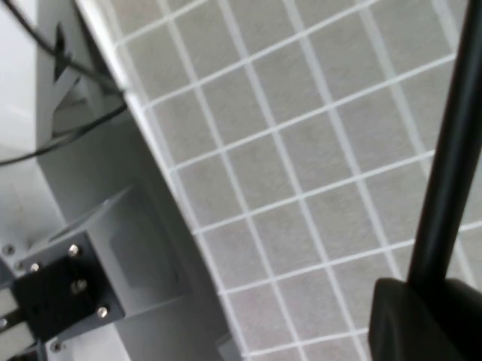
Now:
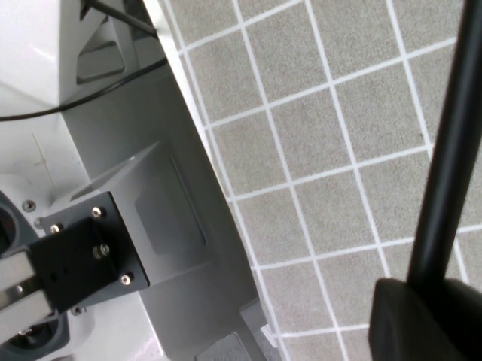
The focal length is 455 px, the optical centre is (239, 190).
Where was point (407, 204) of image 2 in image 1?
[345, 227]
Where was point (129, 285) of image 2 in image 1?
[105, 317]
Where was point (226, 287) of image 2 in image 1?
[201, 319]
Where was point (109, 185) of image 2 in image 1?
[85, 225]
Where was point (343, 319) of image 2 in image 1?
[302, 334]
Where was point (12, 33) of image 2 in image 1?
out of view
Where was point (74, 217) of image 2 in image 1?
[53, 256]
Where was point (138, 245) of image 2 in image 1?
[114, 280]
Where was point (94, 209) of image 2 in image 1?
[71, 248]
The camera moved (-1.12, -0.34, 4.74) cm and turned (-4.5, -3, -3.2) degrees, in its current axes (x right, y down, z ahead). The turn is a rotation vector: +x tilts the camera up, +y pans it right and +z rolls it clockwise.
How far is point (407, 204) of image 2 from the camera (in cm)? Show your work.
Match in image 1: (345, 227)
Lens distortion: small
Corrected for the turn = (345, 227) rotated by (4.5, 3, 3.2) degrees = (369, 198)
Disparity in x = 369 - 407 = -38 px
Pixels from centre = 369 - 239 = 130 px
Depth = (focal length × move right - pixels from centre × move ahead) / disparity = (455 × (-1.12) - 130 × 4.74) / (-38) = (-509.6 - 616.2) / (-38) = -1125.8 / (-38) = 29.6 cm
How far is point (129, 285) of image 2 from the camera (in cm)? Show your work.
Match in image 1: (105, 317)
Lens distortion: small
Corrected for the turn = (105, 317) rotated by (4.5, 3, 3.2) degrees = (127, 271)
Disparity in y = 271 - 285 = -14 px
Pixels from centre = 271 - 190 = 81 px
Depth = (focal length × move down - pixels from centre × move ahead) / disparity = (455 × (-0.34) - 81 × 4.74) / (-14) = (-154.7 - 383.94) / (-14) = -538.64 / (-14) = 38.5 cm
